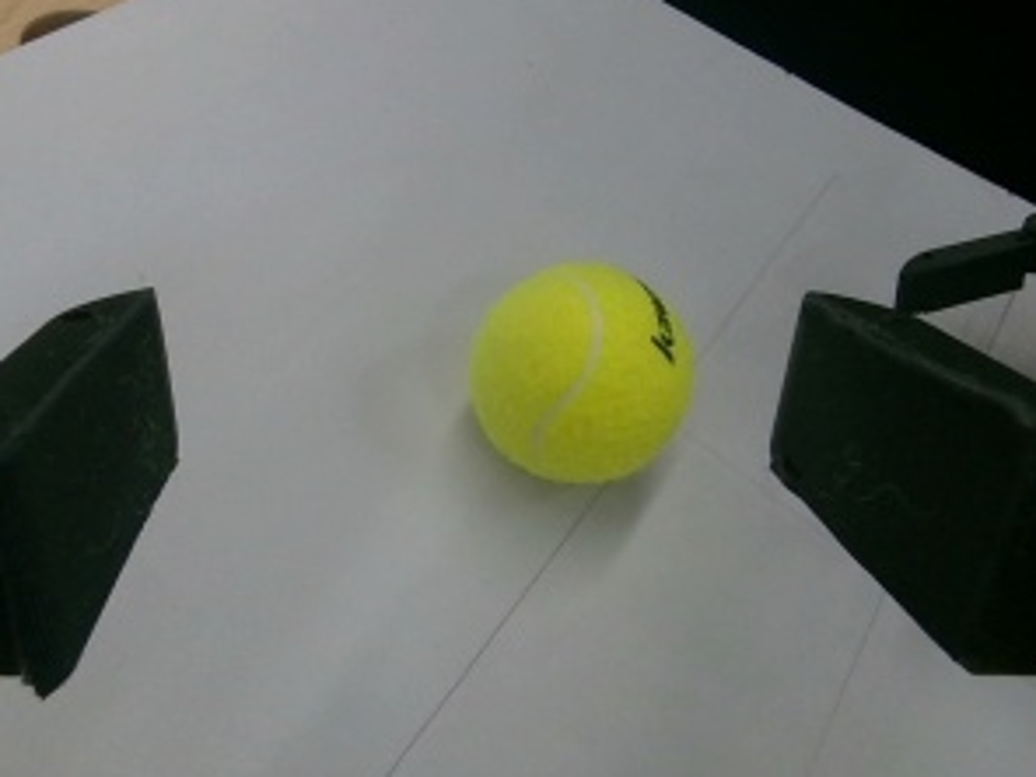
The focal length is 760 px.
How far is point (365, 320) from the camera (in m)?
0.273
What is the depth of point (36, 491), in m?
0.070
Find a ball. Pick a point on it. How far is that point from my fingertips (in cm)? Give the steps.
Where the fingertips would meet: pixel (460, 366), depth: about 10.8 cm
Ball: pixel (582, 376), depth: about 20.3 cm
Forward = object depth - fingertip depth = 20.3 - 10.8 = 9.5 cm
Right of the fingertips: about 3.7 cm
Down from the fingertips: about -0.2 cm
Total distance = sqrt(forward^2 + right^2 + down^2) = sqrt(9.5^2 + 3.7^2 + (-0.2)^2) = 10.2 cm
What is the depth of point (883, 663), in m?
0.237
